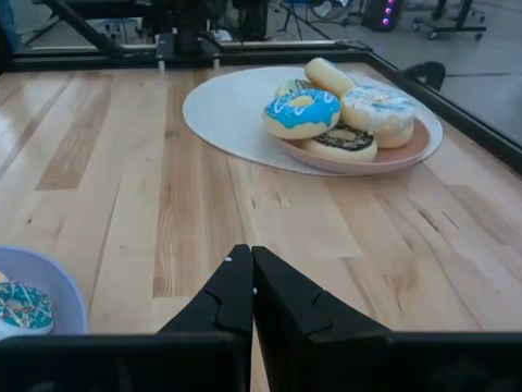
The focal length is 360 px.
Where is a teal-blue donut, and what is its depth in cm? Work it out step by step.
Location: (315, 113)
Edges: (265, 109), (339, 107)
Span in the image = sqrt((339 - 265)^2 + (109 - 107)^2) = 74 px
Actual span ≈ 7.9 cm
Depth = focal length * actual span / span in the image = 360 * 7.9 / 74 = 38.4 cm
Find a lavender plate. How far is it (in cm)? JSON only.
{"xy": [27, 267], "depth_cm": 26.4}
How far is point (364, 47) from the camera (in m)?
0.739
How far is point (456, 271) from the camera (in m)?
0.282
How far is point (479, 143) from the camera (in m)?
0.444
